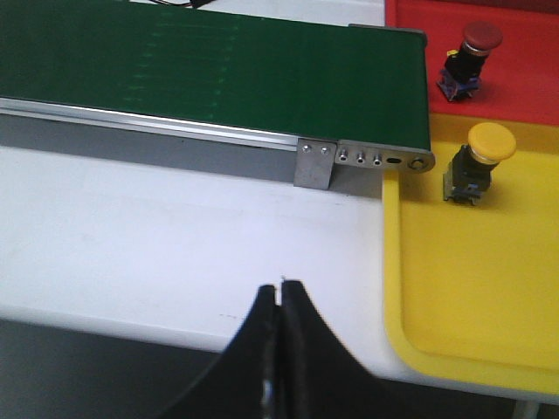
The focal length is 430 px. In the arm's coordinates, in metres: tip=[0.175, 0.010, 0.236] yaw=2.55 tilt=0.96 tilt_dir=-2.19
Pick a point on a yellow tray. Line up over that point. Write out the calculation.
Yellow tray: pixel (472, 271)
Going straight down, the gripper lands: below the picture
Gap right in the picture ≈ 0.165 m
Gap up in the picture ≈ 0.115 m
Picture right, in the arm's axes = (cos(yaw), sin(yaw)) = (cos(2.55), sin(2.55)) = (-0.830, 0.558)
Picture up, in the arm's axes = (-sin(yaw), cos(yaw)) = (-0.558, -0.830)
Move = gap right · picture right + gap up · picture up = 0.165 · (-0.830, 0.558) + 0.115 · (-0.558, -0.830) = (-0.201, -0.003) m
Goal = tip + move = (0.175, 0.010) + (-0.201, -0.003) = (-0.026, 0.007) m
Distance to move = √((-0.201)² + (-0.003)²) = 0.201 m
Lined up before moving (within 0.02 m)? 0.201 ≥ 0.02, so no
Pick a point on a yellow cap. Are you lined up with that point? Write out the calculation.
Yellow cap: pixel (492, 141)
Going straight down, the gripper lands: below the picture
Gap right in the picture ≈ 0.172 m
Gap up in the picture ≈ 0.191 m
Picture right, in the arm's axes = (cos(yaw), sin(yaw)) = (cos(2.55), sin(2.55)) = (-0.830, 0.558)
Picture up, in the arm's axes = (-sin(yaw), cos(yaw)) = (-0.558, -0.830)
Move = gap right · picture right + gap up · picture up = 0.172 · (-0.830, 0.558) + 0.191 · (-0.558, -0.830) = (-0.249, -0.063) m
Goal = tip + move = (0.175, 0.010) + (-0.249, -0.063) = (-0.074, -0.053) m
Distance to move = √((-0.249)² + (-0.063)²) = 0.257 m
Lined up (within 0.02 m)? 0.257 ≥ 0.02, so no
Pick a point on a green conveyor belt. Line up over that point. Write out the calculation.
Green conveyor belt: pixel (313, 80)
Going straight down, the gripper lands: below the picture
Gap right in the picture ≈ 0.033 m
Gap up in the picture ≈ 0.269 m
Picture right, in the arm's axes = (cos(yaw), sin(yaw)) = (cos(2.55), sin(2.55)) = (-0.830, 0.558)
Picture up, in the arm's axes = (-sin(yaw), cos(yaw)) = (-0.558, -0.830)
Move = gap right · picture right + gap up · picture up = 0.033 · (-0.830, 0.558) + 0.269 · (-0.558, -0.830) = (-0.177, -0.205) m
Goal = tip + move = (0.175, 0.010) + (-0.177, -0.205) = (-0.002, -0.195) m
Distance to move = √((-0.177)² + (-0.205)²) = 0.271 m
Lined up before moving (within 0.02 m)? 0.271 ≥ 0.02, so no
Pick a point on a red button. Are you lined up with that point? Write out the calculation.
Red button: pixel (482, 35)
Going straight down, the gripper lands: below the picture
Gap right in the picture ≈ 0.198 m
Gap up in the picture ≈ 0.324 m
Picture right, in the arm's axes = (cos(yaw), sin(yaw)) = (cos(2.55), sin(2.55)) = (-0.830, 0.558)
Picture up, in the arm's axes = (-sin(yaw), cos(yaw)) = (-0.558, -0.830)
Move = gap right · picture right + gap up · picture up = 0.198 · (-0.830, 0.558) + 0.324 · (-0.558, -0.830) = (-0.345, -0.158) m
Goal = tip + move = (0.175, 0.010) + (-0.345, -0.158) = (-0.170, -0.148) m
Distance to move = √((-0.345)² + (-0.158)²) = 0.379 m
Lined up (within 0.02 m)? 0.379 ≥ 0.02, so no
